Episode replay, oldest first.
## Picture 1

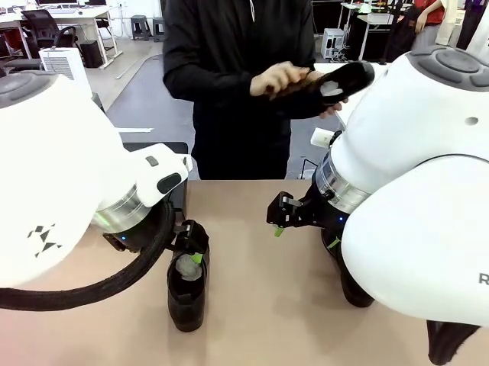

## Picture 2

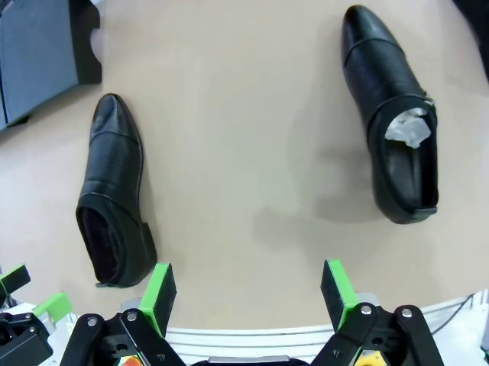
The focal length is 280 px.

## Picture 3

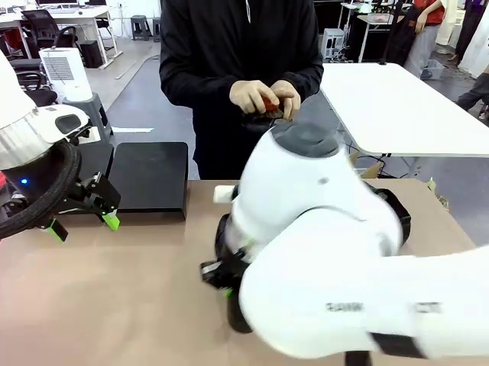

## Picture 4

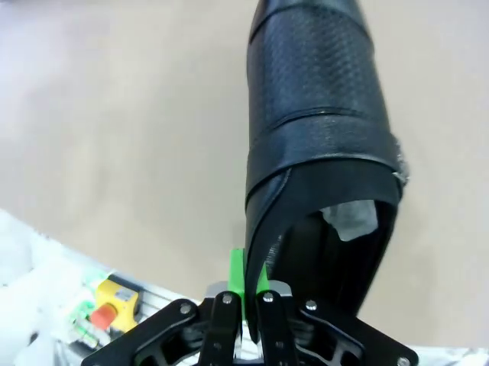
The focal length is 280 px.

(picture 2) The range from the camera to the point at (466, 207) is 292 millimeters.
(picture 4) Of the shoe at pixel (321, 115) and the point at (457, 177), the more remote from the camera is the point at (457, 177).
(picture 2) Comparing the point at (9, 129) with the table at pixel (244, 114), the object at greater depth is the point at (9, 129).
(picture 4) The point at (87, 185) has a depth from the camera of 293 millimeters.
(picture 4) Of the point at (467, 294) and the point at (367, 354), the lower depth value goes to the point at (367, 354).
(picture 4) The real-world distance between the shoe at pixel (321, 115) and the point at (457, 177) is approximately 214 millimeters.
